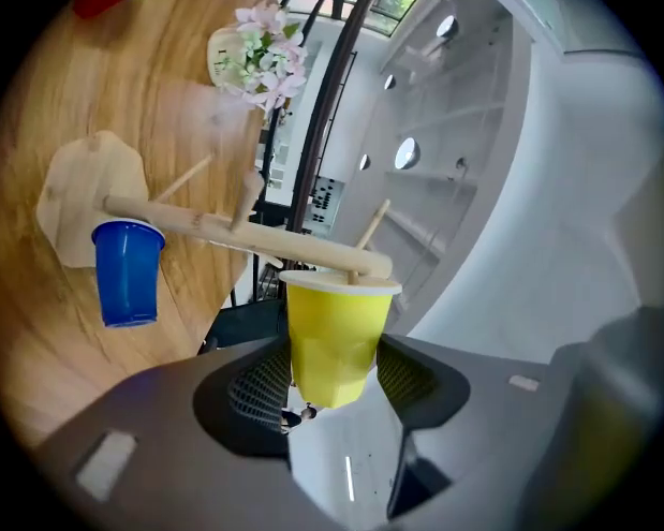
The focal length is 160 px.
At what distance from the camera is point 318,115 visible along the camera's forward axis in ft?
1.78

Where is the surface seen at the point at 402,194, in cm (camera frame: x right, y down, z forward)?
(218.4, -218.1, 448.4)

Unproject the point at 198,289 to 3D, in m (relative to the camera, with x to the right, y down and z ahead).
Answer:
(-0.366, 0.068, 0.373)

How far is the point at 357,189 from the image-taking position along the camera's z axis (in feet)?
19.76

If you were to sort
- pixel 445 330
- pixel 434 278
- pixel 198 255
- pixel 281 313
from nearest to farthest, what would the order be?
pixel 198 255 < pixel 281 313 < pixel 434 278 < pixel 445 330

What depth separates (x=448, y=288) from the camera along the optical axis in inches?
43.53

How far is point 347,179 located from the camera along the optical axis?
19.130 feet

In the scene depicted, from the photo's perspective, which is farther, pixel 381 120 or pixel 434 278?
pixel 381 120

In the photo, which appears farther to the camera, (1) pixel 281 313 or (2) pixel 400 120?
(2) pixel 400 120

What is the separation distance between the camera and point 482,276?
3.572 ft

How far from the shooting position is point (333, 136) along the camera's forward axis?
482.8 cm

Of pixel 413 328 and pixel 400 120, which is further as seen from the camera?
pixel 400 120

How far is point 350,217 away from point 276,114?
6435 mm

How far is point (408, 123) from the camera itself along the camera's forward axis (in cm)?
404.3

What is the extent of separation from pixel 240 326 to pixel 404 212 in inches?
187.55

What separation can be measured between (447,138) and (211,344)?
4.88 meters

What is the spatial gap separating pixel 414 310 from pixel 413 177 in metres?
4.17

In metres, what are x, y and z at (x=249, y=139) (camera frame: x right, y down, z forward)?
(-0.269, -0.402, 0.406)

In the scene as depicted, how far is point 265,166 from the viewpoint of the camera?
26.47 inches

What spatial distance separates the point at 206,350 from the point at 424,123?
604.5 cm

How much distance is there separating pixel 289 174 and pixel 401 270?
5053mm

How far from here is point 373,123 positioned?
4495 mm

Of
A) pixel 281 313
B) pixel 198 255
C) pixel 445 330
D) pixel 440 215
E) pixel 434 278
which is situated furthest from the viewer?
pixel 440 215
